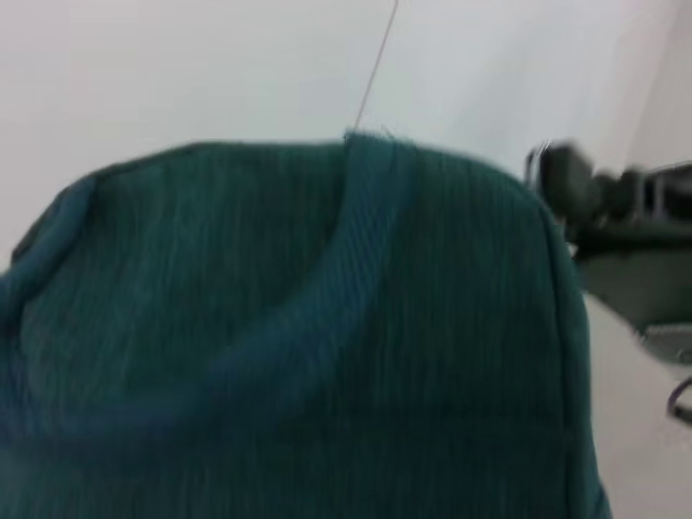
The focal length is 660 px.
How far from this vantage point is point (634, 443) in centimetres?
136.9

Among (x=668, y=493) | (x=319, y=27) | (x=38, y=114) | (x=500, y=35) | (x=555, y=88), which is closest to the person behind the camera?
(x=38, y=114)

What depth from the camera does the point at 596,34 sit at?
1080mm

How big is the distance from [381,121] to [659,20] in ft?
3.16

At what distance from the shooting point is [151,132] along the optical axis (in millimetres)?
463

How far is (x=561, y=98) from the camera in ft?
3.40

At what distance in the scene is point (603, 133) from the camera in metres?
1.26

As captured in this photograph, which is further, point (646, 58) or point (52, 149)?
point (646, 58)

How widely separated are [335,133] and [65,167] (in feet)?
0.89

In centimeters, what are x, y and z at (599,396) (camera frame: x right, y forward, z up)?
(55.5, 141.7, -28.6)

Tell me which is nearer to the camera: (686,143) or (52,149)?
(52,149)

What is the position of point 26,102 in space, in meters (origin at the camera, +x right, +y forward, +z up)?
(-0.183, 0.390, 0.094)

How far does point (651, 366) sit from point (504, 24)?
87.6cm

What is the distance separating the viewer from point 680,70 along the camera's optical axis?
144.8 centimetres

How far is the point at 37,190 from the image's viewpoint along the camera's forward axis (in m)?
0.41

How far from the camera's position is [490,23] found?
792 millimetres

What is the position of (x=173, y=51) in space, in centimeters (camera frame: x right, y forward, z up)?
(-11.4, 45.8, 14.6)

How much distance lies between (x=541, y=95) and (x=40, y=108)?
757mm

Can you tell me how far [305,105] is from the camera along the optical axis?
1.891ft

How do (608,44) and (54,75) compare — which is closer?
(54,75)

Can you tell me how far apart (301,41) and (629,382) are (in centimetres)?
114.4

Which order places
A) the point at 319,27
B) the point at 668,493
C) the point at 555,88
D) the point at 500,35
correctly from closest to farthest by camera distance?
the point at 319,27, the point at 500,35, the point at 555,88, the point at 668,493

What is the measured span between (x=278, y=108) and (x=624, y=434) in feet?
3.79
